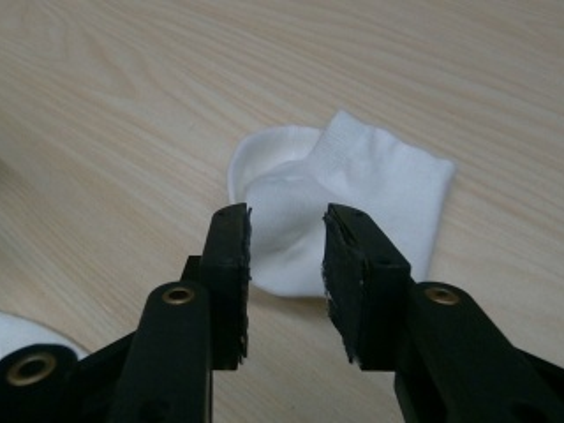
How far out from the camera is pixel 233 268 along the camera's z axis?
73 millimetres

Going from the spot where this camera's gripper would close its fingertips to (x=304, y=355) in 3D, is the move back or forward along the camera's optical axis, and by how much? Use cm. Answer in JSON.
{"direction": "forward", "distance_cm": 4.0}

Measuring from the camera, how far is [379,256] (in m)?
0.08

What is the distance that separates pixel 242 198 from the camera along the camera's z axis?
0.17m

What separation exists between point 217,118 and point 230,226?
5.20 inches

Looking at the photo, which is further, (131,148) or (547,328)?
(131,148)

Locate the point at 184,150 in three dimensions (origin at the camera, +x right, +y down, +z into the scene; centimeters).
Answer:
(-5.1, -3.2, 19.6)

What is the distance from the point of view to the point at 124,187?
184 millimetres

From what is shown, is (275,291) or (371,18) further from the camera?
(371,18)

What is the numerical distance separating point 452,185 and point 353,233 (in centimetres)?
12.6

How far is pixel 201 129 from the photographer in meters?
0.20

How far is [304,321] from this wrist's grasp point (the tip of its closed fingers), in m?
0.06

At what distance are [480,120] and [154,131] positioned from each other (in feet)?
0.57

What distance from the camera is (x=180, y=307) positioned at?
0.07 metres

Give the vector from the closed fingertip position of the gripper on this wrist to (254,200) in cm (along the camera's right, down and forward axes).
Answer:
(-1.1, -1.1, 3.8)

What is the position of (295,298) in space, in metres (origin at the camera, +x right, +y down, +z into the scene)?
(0.005, 0.037, 0.163)

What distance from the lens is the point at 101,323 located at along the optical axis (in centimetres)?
15.4

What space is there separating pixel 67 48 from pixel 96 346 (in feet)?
0.61

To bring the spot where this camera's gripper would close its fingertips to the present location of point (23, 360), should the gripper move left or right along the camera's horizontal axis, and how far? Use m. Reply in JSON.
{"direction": "left", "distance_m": 0.040}

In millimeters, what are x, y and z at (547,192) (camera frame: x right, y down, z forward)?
(127, -9, 194)

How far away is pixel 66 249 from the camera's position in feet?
0.55

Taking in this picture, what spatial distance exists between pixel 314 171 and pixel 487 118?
0.11 meters

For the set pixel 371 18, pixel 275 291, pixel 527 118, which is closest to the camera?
pixel 275 291

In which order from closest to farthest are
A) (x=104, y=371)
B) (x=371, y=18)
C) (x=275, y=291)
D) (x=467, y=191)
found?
(x=104, y=371)
(x=275, y=291)
(x=467, y=191)
(x=371, y=18)

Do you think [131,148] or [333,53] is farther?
[333,53]

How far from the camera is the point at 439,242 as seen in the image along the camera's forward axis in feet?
0.59

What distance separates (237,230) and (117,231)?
0.11 metres
